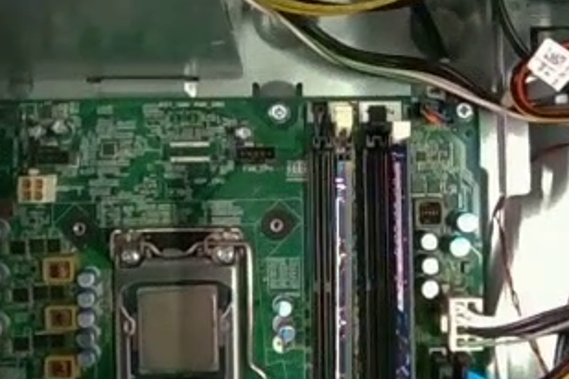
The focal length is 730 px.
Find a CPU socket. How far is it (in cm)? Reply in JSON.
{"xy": [183, 280], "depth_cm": 27.5}
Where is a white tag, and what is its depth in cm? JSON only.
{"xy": [555, 65], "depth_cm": 21.7}
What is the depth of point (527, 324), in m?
0.242
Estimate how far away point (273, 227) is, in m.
0.282
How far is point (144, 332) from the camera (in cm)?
27.2
